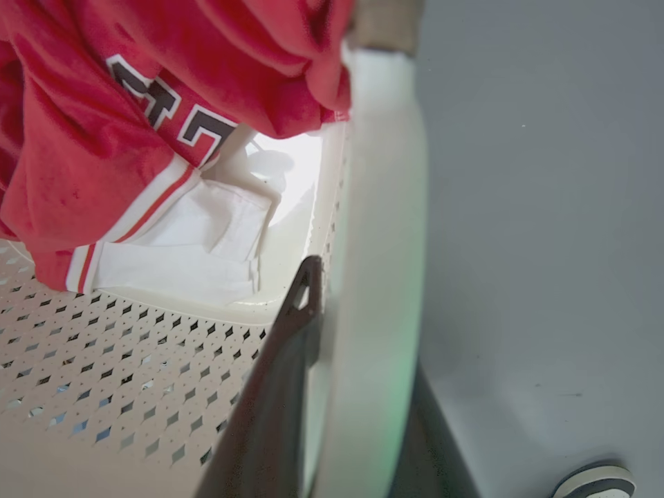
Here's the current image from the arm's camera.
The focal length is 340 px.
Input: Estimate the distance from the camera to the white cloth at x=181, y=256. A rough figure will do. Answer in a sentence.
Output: Measured from the camera, the white cloth at x=181, y=256 is 252 mm away.
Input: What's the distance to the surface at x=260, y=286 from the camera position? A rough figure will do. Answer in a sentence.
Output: The surface at x=260, y=286 is at a depth of 261 mm.
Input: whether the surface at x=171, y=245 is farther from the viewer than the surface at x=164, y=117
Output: yes
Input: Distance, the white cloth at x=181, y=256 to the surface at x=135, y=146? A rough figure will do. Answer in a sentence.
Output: The actual distance between the white cloth at x=181, y=256 and the surface at x=135, y=146 is close to 87 mm.
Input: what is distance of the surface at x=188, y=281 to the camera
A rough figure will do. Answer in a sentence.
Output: Relative to the camera, the surface at x=188, y=281 sits at a depth of 260 mm.
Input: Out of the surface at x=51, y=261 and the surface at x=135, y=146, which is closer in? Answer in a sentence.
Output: Looking at the surface at x=51, y=261 and the surface at x=135, y=146, what sits nearer the lens is the surface at x=135, y=146.
